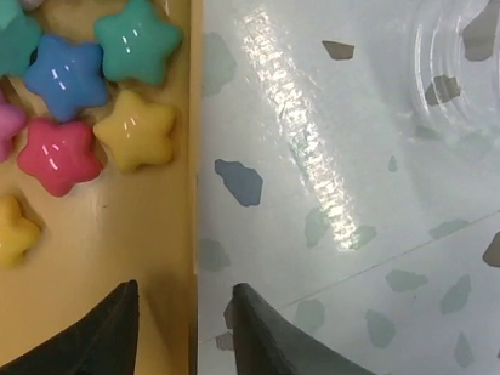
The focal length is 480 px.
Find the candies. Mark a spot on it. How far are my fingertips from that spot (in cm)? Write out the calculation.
Where the fingertips would meet: at (183, 294), depth ≈ 14.9 cm
Candies: at (63, 78), depth ≈ 13.0 cm
Ahead = object depth - fingertip depth = 13.0 - 14.9 = -1.9 cm
Right of the fingertips ≈ -3.3 cm
Down from the fingertips ≈ -6.1 cm
Straight-line distance = √(ahead² + right² + down²) = √((-1.9)² + (-3.3)² + (-6.1)²) = 7.2 cm
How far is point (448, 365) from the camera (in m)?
0.18
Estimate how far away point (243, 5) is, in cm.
13.9
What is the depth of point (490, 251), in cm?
16.4
